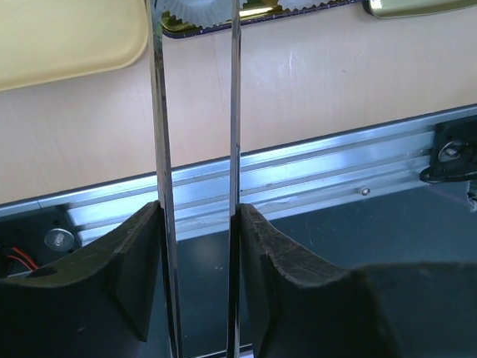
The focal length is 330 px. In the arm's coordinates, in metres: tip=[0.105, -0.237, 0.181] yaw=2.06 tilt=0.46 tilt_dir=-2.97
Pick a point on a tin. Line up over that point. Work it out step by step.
Tin: pixel (260, 17)
Going straight down, the gripper lands at: (178, 109)
Gap right in the image: about 0.064 m
Gap up in the image: about 0.077 m
Image right, in the arm's axes = (cos(yaw), sin(yaw)) = (cos(2.06), sin(2.06)) = (-0.470, 0.883)
Image up, in the arm's axes = (-sin(yaw), cos(yaw)) = (-0.883, -0.470)
Move = gap right * image right + gap up * image up = 0.064 * (-0.470, 0.883) + 0.077 * (-0.883, -0.470) = (-0.098, 0.020) m
Goal = tip + move = (0.105, -0.237) + (-0.098, 0.020) = (0.007, -0.217) m
Length of the move = sqrt((-0.098)^2 + 0.020^2) = 0.100 m
Lined up already (within 0.02 m)? 0.100 >= 0.02, so no
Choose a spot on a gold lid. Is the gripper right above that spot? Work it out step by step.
Gold lid: pixel (427, 2)
Going straight down, the gripper lands at: (178, 109)
Gap right in the image: about 0.225 m
Gap up in the image: about 0.089 m
Image right, in the arm's axes = (cos(yaw), sin(yaw)) = (cos(2.06), sin(2.06)) = (-0.470, 0.883)
Image up, in the arm's axes = (-sin(yaw), cos(yaw)) = (-0.883, -0.470)
Move = gap right * image right + gap up * image up = 0.225 * (-0.470, 0.883) + 0.089 * (-0.883, -0.470) = (-0.184, 0.157) m
Goal = tip + move = (0.105, -0.237) + (-0.184, 0.157) = (-0.079, -0.080) m
Length of the move = sqrt((-0.184)^2 + 0.157^2) = 0.242 m
Lined up (within 0.02 m)? 0.242 >= 0.02, so no
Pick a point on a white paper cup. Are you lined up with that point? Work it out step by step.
White paper cup: pixel (194, 9)
Going straight down, the gripper lands at: (178, 109)
Gap right in the image: about 0.015 m
Gap up in the image: about 0.084 m
Image right, in the arm's axes = (cos(yaw), sin(yaw)) = (cos(2.06), sin(2.06)) = (-0.470, 0.883)
Image up, in the arm's axes = (-sin(yaw), cos(yaw)) = (-0.883, -0.470)
Move = gap right * image right + gap up * image up = 0.015 * (-0.470, 0.883) + 0.084 * (-0.883, -0.470) = (-0.081, -0.026) m
Goal = tip + move = (0.105, -0.237) + (-0.081, -0.026) = (0.024, -0.263) m
Length of the move = sqrt((-0.081)^2 + (-0.026)^2) = 0.085 m
Lined up (within 0.02 m)? 0.085 >= 0.02, so no
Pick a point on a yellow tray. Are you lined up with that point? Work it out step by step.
Yellow tray: pixel (36, 27)
Going straight down, the gripper lands at: (178, 109)
Gap right in the image: about -0.107 m
Gap up in the image: about 0.072 m
Image right, in the arm's axes = (cos(yaw), sin(yaw)) = (cos(2.06), sin(2.06)) = (-0.470, 0.883)
Image up, in the arm's axes = (-sin(yaw), cos(yaw)) = (-0.883, -0.470)
Move = gap right * image right + gap up * image up = -0.107 * (-0.470, 0.883) + 0.072 * (-0.883, -0.470) = (-0.013, -0.128) m
Goal = tip + move = (0.105, -0.237) + (-0.013, -0.128) = (0.092, -0.365) m
Length of the move = sqrt((-0.013)^2 + (-0.128)^2) = 0.129 m
Lined up (within 0.02 m)? 0.129 >= 0.02, so no
